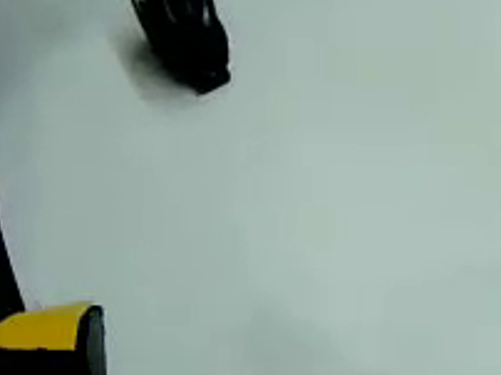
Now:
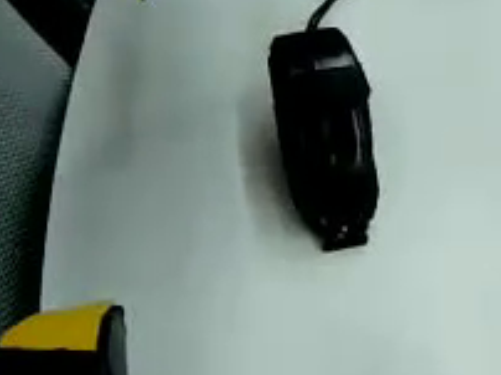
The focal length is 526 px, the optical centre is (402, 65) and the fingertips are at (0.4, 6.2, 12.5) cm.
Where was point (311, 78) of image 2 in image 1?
out of view
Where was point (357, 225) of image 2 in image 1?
[221, 69]
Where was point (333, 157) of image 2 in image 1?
[188, 12]
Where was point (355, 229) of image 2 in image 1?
[220, 72]
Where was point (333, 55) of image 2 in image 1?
out of view
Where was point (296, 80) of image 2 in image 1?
out of view
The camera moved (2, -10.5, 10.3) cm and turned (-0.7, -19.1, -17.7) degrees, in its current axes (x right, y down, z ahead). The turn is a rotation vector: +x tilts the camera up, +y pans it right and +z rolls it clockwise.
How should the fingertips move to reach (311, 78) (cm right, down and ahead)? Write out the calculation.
Same point in image 1: out of view, so can't triangulate
Estimated depth ≈ 23.7 cm
Right of the camera = (x - centre x) * depth / focal length = (311 - 402) * 23.7 / 526 = -4.1 cm
Down from the camera = (y - centre y) * depth / focal length = (78 - 65) * 23.7 / 526 = 0.6 cm
From the fingertips = (right, down, depth) - fingertips = (-4.1, 0.6, 23.7) - (0.4, 6.2, 12.5) = (-4.5, -5.6, 11.2) cm
Is that point where the fingertips would close? no
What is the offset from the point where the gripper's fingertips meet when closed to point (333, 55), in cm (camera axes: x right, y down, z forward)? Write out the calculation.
Same point in image 1: out of view, so can't triangulate
Estimated depth ≈ 24.6 cm
Right of the camera = (x - centre x) * depth / focal length = (333 - 402) * 24.6 / 526 = -3.2 cm
Down from the camera = (y - centre y) * depth / focal length = (55 - 65) * 24.6 / 526 = -0.5 cm
From the fingertips = (right, down, depth) - fingertips = (-3.2, -0.5, 24.6) - (0.4, 6.2, 12.5) = (-3.6, -6.7, 12.1) cm
Is that point where the fingertips would close? no
